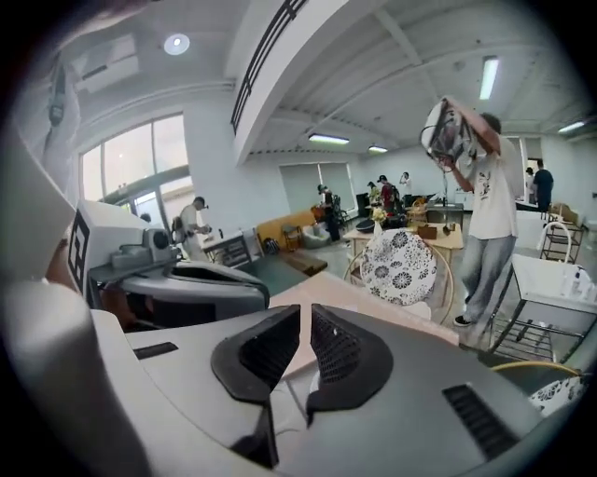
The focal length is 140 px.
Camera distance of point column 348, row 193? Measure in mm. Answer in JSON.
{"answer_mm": 5676}
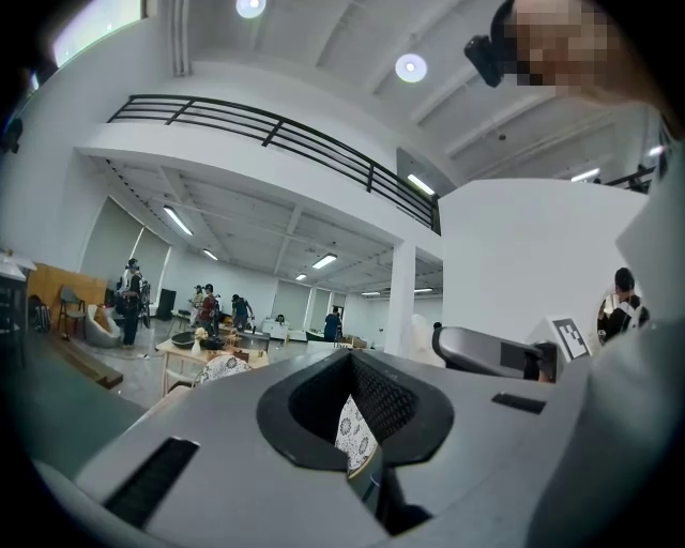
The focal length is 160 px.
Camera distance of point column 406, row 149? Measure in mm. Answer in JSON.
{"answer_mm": 2970}
